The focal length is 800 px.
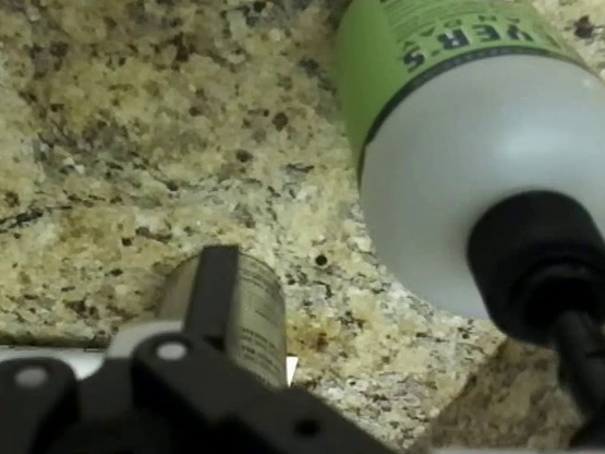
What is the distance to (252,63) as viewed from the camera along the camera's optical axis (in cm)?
28.4

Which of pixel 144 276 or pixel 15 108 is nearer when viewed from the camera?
pixel 15 108

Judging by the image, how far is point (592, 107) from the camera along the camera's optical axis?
0.17m

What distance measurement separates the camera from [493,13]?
0.658ft

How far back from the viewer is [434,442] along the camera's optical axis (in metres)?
0.38

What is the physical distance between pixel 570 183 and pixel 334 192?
0.15m

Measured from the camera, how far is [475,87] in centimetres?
17.2

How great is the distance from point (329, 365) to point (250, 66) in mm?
148

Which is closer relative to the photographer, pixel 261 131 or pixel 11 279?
pixel 261 131

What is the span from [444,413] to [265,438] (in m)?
0.30

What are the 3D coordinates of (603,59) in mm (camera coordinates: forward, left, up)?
(285, -109, 61)

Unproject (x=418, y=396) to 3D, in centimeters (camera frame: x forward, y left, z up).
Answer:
(37.6, -5.4, -7.8)

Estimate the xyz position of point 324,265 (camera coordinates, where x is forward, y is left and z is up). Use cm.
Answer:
(33.3, -0.9, -1.6)

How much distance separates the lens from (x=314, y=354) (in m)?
0.36

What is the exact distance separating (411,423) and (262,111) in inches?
6.96

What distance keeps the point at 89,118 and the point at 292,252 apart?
0.317 ft

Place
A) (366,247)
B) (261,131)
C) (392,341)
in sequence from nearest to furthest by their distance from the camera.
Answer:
(261,131) → (366,247) → (392,341)

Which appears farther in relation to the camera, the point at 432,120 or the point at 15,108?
the point at 15,108

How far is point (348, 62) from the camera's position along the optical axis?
23.2 cm

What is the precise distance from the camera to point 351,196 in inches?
12.41

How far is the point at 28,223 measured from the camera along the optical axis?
12.53 inches

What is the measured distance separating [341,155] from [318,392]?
0.12 metres

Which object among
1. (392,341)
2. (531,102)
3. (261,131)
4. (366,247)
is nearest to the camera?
(531,102)
